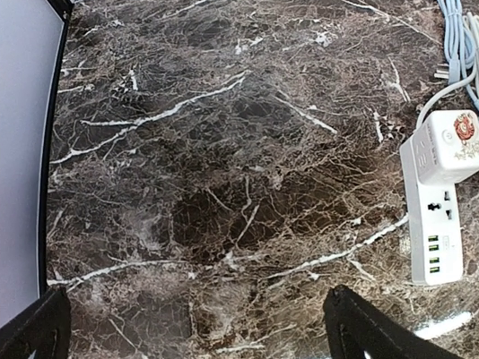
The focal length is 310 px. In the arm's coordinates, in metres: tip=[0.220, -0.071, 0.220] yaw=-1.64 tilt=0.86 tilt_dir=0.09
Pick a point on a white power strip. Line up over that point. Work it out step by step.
White power strip: pixel (444, 152)
Going straight down, the gripper lands at: (240, 286)
Offset right in the image ≈ 0.190 m
Offset up in the image ≈ 0.087 m
Image right, in the arm's axes = (cos(yaw), sin(yaw)) = (cos(-1.64), sin(-1.64)) = (-0.069, -0.998)
Image up, in the arm's axes = (-sin(yaw), cos(yaw)) = (0.998, -0.069)
Move = offset right * image right + offset up * image up = 0.190 * (-0.069, -0.998) + 0.087 * (0.998, -0.069) = (0.074, -0.196) m
Target = tip + move = (0.220, -0.071) + (0.074, -0.196) = (0.294, -0.267) m
Distance to move = sqrt(0.074^2 + (-0.196)^2) = 0.210 m
Lined up before the move (within 0.02 m)? 0.210 >= 0.02, so no
